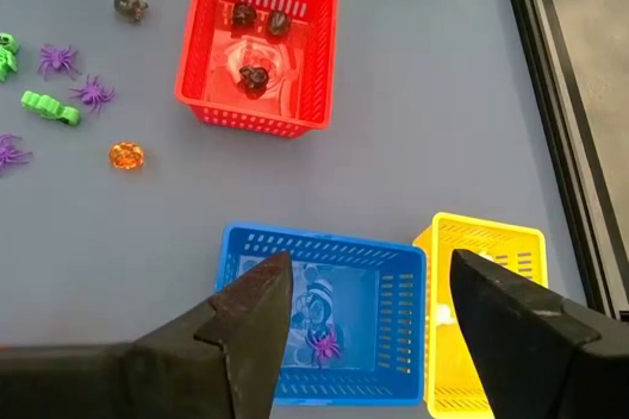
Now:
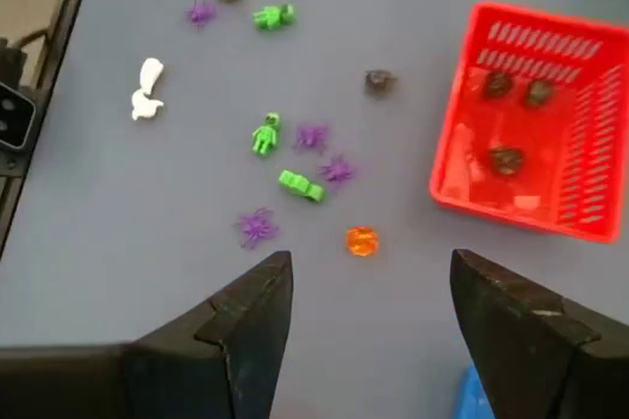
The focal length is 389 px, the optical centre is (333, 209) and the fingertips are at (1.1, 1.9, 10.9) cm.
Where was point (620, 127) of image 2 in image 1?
[328, 44]
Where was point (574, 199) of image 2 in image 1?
[307, 103]
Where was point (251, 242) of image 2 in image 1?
out of view
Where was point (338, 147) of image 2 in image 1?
[92, 70]
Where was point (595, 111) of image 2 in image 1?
[317, 36]
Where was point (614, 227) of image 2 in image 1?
[327, 115]
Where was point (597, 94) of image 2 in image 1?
[318, 23]
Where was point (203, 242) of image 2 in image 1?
out of view
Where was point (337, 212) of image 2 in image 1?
[98, 133]
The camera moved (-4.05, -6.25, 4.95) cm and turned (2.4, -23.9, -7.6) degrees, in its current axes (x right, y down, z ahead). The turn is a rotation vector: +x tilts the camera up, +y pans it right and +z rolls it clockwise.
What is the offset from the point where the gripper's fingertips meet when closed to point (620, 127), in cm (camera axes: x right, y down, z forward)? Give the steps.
Match in image 1: (328, 44)
Lens distortion: small
Corrected for the turn = (328, 44) rotated by (-2.4, 23.9, 7.6) degrees = (521, 60)
Disparity in x = 521 - 620 = -99 px
Pixels from centre = 521 - 333 = 188 px
Depth = (focal length * move right - pixels from centre * move ahead) / disparity = (389 * (-4.05) - 188 * 4.95) / (-99) = (-1575.45 - 930.6) / (-99) = -2506.05 / (-99) = 25.3 cm
Right of the camera ≈ 18.9 cm
Down from the camera ≈ -5.4 cm
From the fingertips = (right, down, depth) - fingertips = (18.9, -5.4, 25.3) - (1.1, 1.9, 10.9) = (17.8, -7.3, 14.4) cm
Would closing now pinch that exact spot? no
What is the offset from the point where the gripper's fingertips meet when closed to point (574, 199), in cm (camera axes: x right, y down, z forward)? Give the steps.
Match in image 1: (307, 103)
Lens distortion: small
Corrected for the turn = (307, 103) rotated by (-2.4, 23.9, 7.6) degrees = (489, 122)
Disparity in x = 489 - 574 = -85 px
Pixels from centre = 489 - 333 = 156 px
Depth = (focal length * move right - pixels from centre * move ahead) / disparity = (389 * (-4.05) - 156 * 4.95) / (-85) = (-1575.45 - 772.2) / (-85) = -2347.65 / (-85) = 27.6 cm
Right of the camera ≈ 17.3 cm
Down from the camera ≈ -0.7 cm
From the fingertips = (right, down, depth) - fingertips = (17.3, -0.7, 27.6) - (1.1, 1.9, 10.9) = (16.2, -2.6, 16.7) cm
Would closing now pinch that exact spot? no
